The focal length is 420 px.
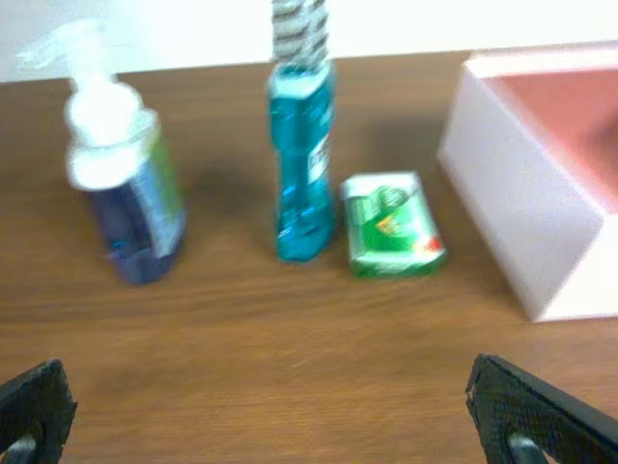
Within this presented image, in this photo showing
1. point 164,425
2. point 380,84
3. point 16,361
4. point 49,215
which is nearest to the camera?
point 164,425

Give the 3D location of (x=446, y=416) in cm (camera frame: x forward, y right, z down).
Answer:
(23.6, 7.5, 10.2)

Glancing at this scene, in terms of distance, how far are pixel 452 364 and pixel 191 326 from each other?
0.166 meters

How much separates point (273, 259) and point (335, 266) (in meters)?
0.047

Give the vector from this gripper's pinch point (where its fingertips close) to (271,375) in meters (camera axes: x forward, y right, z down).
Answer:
(0.155, -0.015, 0.052)

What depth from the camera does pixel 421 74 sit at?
21.40 inches

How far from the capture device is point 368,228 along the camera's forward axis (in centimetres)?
30.3

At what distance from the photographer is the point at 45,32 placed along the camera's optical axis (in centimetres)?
50.7

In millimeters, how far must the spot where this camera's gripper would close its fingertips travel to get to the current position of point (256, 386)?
162

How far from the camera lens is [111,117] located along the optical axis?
228 mm

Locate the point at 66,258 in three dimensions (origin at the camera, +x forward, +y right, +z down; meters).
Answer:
(0.314, -0.192, 0.021)

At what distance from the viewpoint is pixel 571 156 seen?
1.349ft

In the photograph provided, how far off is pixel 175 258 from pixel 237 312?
7.0 centimetres

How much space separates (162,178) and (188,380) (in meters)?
0.132

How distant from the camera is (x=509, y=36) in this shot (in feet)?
1.980

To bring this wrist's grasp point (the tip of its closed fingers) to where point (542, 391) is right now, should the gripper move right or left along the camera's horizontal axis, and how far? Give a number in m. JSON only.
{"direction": "right", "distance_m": 0.050}

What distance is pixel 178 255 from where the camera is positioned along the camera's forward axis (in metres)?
0.318

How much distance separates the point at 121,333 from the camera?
26.8 centimetres

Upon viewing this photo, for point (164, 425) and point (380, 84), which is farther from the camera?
point (380, 84)

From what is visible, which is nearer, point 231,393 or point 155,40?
point 231,393

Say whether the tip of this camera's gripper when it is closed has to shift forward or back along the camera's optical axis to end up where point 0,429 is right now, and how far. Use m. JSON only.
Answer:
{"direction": "back", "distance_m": 0.027}

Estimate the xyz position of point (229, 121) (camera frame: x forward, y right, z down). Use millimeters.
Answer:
(460, -89, -123)

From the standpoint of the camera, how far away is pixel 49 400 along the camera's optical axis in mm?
82

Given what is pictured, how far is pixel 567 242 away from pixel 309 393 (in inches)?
6.66

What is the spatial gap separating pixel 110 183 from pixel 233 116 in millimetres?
258

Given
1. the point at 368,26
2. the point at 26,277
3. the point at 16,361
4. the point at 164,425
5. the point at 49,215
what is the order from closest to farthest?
the point at 164,425
the point at 16,361
the point at 26,277
the point at 49,215
the point at 368,26

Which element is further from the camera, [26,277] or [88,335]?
[26,277]
